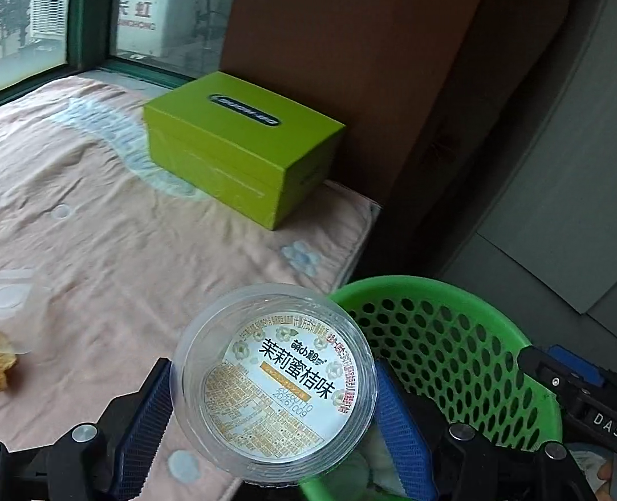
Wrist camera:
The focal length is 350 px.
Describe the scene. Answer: A gripper holds a clear round tub in front of a surface covered in pale pink fabric. A lime-green box sits on the fabric near a window and a brown panel. A green plastic basket with holes stands at the lower right.
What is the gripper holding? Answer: It is holding a round, clear plastic container with a printed label on top.
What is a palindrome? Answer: A palindrome is a word or phrase that reads the same forwards and backwards, such as "level".
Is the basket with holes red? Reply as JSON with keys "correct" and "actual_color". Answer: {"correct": false, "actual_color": "green"}
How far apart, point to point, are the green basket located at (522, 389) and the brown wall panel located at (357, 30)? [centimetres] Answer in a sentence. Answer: The vector from the green basket located at (522, 389) to the brown wall panel located at (357, 30) has a length of 44.2cm.
